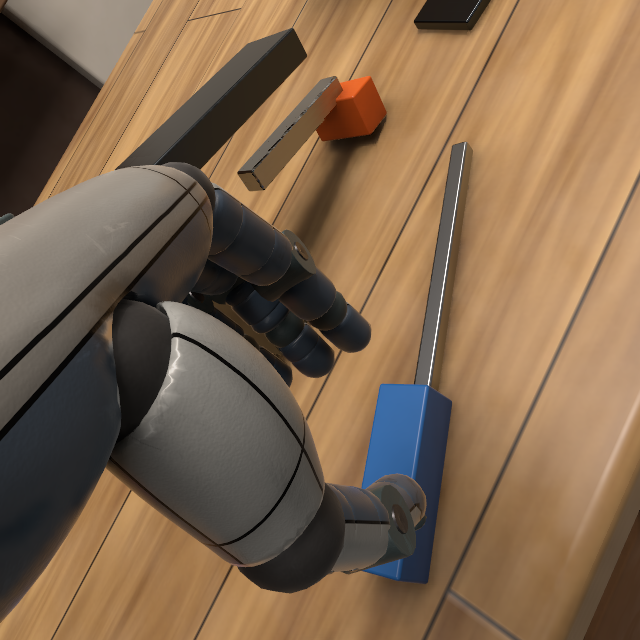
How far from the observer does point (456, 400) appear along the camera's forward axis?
12.89 inches

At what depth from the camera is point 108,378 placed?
0.074 m

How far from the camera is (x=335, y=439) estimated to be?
369mm

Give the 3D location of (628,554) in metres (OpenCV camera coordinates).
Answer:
(0.162, 0.123, 0.297)

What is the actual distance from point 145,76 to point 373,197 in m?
0.571

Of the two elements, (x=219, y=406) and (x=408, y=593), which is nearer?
(x=219, y=406)

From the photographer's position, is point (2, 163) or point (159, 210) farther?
point (2, 163)

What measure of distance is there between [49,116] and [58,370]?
2.226 m

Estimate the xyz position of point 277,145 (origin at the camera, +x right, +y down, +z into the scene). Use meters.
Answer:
(-0.031, -0.126, 0.406)

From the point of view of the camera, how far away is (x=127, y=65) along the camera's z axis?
0.910 m

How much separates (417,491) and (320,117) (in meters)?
0.349

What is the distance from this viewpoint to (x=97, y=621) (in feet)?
1.443

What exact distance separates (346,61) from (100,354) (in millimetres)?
525

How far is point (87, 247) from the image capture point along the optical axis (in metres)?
0.083

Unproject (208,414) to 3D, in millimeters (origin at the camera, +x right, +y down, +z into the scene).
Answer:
(-16, 14, 82)

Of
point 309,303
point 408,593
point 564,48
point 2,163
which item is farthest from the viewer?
point 2,163

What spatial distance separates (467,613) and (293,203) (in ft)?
1.127

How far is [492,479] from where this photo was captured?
0.974ft

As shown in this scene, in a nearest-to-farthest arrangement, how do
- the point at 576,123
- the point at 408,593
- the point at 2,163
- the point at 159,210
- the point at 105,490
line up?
the point at 159,210, the point at 408,593, the point at 576,123, the point at 105,490, the point at 2,163

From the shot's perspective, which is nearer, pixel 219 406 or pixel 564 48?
pixel 219 406

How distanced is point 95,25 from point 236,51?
1.550 meters

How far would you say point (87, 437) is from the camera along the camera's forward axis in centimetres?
6.8

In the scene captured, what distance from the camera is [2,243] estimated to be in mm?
78
